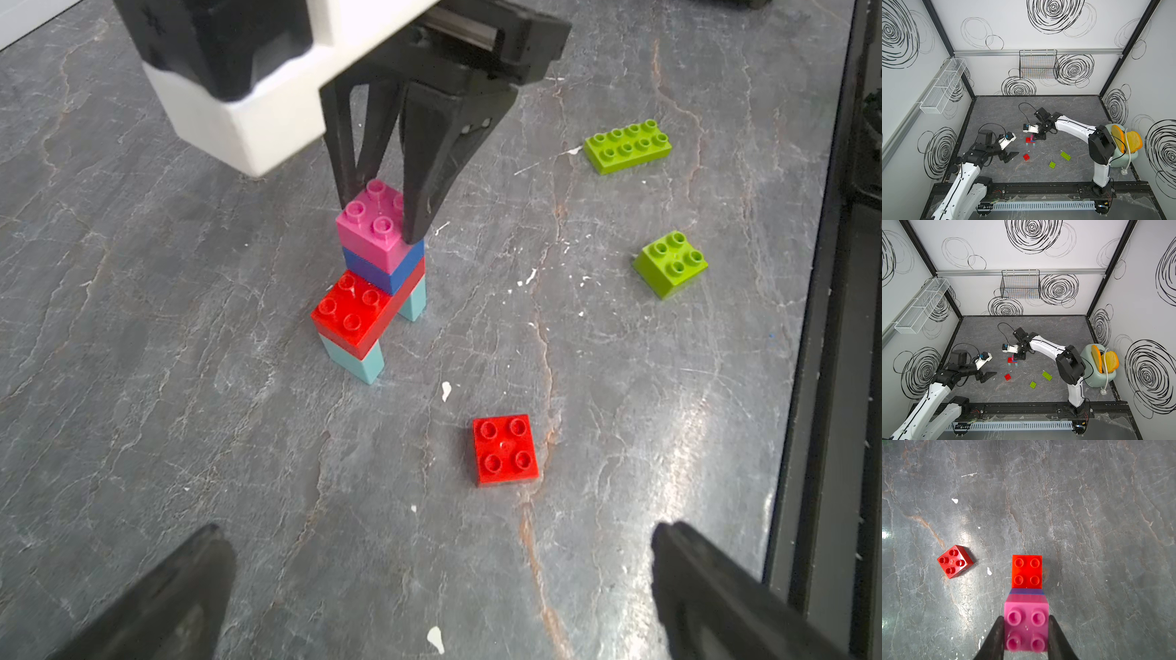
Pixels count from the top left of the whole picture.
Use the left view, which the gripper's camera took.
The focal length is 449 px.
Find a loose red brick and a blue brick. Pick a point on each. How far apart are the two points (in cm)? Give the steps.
Loose red brick: at (504, 447), depth ≈ 24.3 cm
Blue brick: at (381, 277), depth ≈ 23.0 cm
Offset across the image ≈ 10.8 cm
Depth offset = 24.3 - 23.0 = 1.3 cm
Straight-line distance = √(offset across the image² + depth offset²) = √(10.8² + 1.3²) = 10.9 cm
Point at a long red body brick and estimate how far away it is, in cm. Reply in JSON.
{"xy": [357, 311], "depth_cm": 23.6}
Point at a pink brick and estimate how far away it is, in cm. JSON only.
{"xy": [369, 223], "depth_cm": 21.5}
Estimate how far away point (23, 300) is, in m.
0.301
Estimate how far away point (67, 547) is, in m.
0.234
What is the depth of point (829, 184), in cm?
36.1
